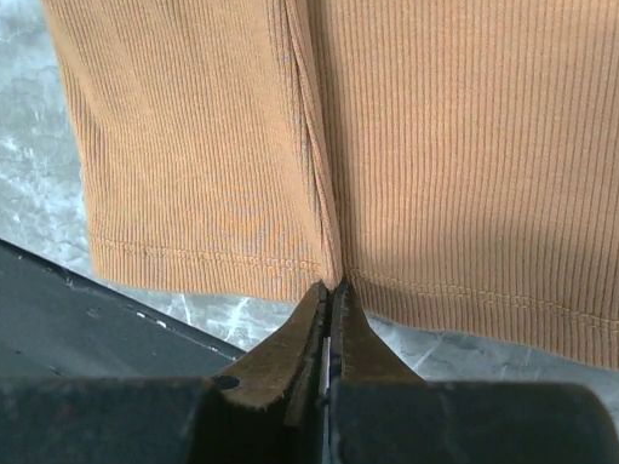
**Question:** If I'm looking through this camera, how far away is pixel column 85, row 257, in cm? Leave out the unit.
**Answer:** 21.4

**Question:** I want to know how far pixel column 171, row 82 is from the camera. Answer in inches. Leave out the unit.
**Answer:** 5.8

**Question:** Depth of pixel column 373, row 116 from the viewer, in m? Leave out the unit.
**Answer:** 0.122

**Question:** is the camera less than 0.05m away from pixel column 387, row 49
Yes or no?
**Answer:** no

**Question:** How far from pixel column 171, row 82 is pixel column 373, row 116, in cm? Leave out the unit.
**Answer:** 6.4

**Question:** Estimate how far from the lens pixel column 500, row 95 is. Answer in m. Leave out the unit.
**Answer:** 0.107

